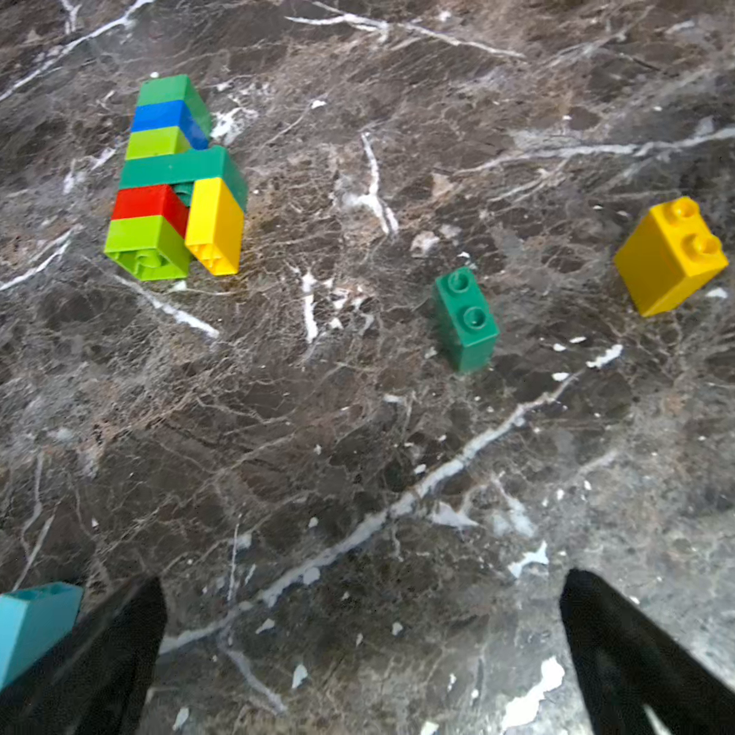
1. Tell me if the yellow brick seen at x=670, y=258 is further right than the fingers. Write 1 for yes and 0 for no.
1
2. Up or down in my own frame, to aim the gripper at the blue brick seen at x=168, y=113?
Up.
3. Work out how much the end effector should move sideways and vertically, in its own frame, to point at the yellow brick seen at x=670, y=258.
Right: 12.6 cm / up: 4.6 cm.
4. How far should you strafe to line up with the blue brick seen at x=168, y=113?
Left: 11.1 cm.
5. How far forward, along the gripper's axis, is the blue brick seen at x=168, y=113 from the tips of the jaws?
21.7 cm.
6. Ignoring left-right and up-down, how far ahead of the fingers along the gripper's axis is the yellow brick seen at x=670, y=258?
10.1 cm.
